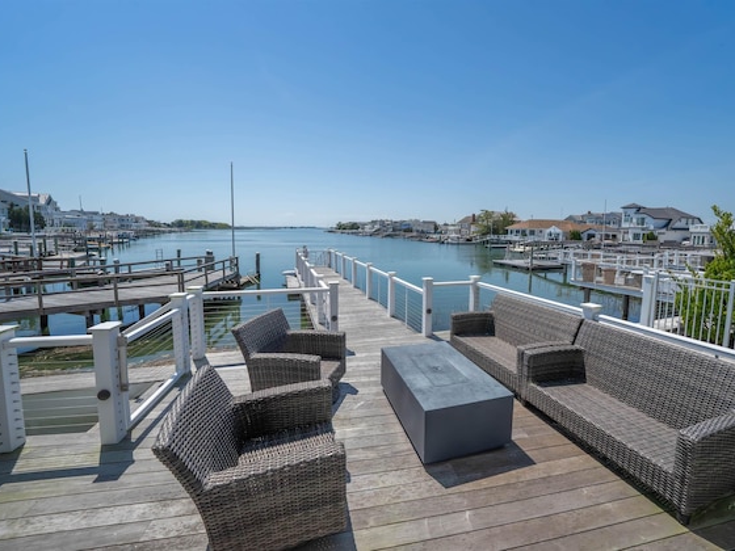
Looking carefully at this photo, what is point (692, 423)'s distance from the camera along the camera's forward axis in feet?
6.66

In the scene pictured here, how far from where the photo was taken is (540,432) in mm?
2660

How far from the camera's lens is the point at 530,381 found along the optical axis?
9.38ft

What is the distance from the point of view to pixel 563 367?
9.51ft

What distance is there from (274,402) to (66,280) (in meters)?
10.5

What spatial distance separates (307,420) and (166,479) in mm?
981

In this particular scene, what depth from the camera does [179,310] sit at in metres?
3.73

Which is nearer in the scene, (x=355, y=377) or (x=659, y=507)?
(x=659, y=507)

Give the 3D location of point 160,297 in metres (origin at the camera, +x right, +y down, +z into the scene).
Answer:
(-6.32, 0.68, 10.87)

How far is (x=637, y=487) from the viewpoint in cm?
203

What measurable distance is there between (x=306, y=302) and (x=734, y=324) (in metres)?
8.96

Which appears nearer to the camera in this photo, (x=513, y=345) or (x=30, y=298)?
(x=513, y=345)

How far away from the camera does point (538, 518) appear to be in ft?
5.94

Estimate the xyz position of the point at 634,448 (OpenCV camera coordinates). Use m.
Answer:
(1.56, 1.01, 1.95)

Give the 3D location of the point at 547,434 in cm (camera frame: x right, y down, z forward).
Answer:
(141, 124, 262)

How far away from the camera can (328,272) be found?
15025 mm

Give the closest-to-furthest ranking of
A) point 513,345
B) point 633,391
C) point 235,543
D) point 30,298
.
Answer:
point 235,543 < point 633,391 < point 513,345 < point 30,298

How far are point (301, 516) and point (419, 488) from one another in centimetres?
80

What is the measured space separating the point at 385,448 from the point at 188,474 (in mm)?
1489

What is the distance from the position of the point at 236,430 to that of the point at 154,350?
8840mm

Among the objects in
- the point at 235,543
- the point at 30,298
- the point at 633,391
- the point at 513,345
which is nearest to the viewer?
the point at 235,543

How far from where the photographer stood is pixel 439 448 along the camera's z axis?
2.29 m

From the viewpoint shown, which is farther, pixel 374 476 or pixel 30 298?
pixel 30 298
